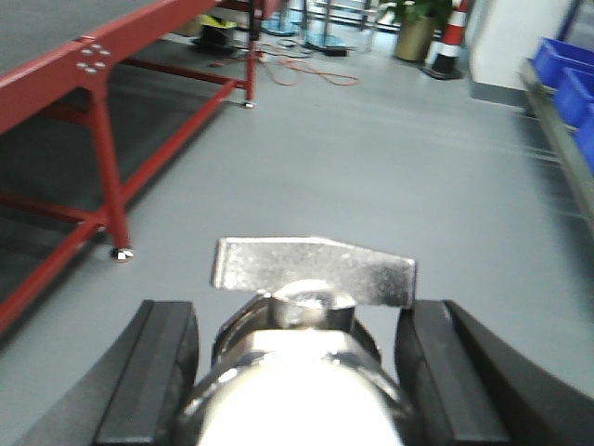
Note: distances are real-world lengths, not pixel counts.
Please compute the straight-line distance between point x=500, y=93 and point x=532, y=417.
approx. 325 cm

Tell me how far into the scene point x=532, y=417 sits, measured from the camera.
approx. 8 cm

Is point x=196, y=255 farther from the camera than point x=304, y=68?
no

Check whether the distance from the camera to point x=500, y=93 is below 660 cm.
yes

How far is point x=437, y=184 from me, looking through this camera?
approx. 221 cm

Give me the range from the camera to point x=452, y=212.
approx. 205 cm

